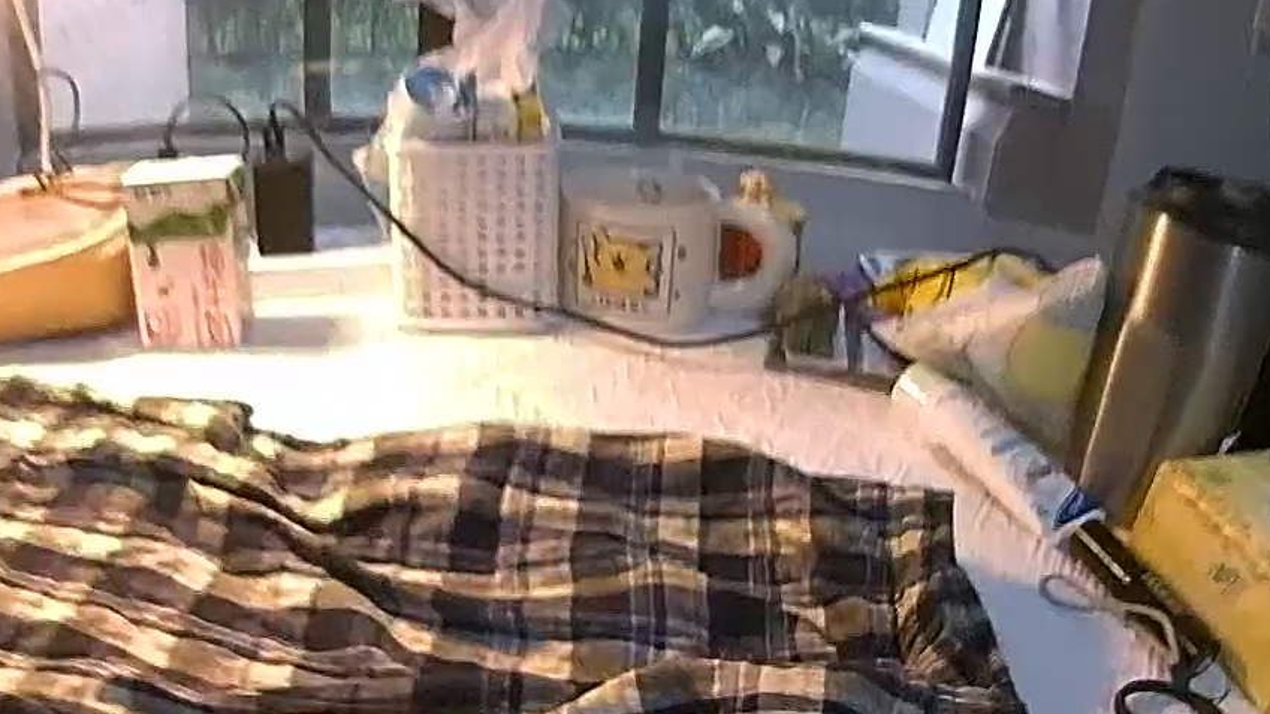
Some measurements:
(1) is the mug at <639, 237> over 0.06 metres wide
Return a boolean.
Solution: true
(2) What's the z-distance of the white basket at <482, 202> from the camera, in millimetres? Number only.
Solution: 497
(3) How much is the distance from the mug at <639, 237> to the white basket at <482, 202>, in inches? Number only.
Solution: 3.6
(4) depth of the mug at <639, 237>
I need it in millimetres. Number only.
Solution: 511
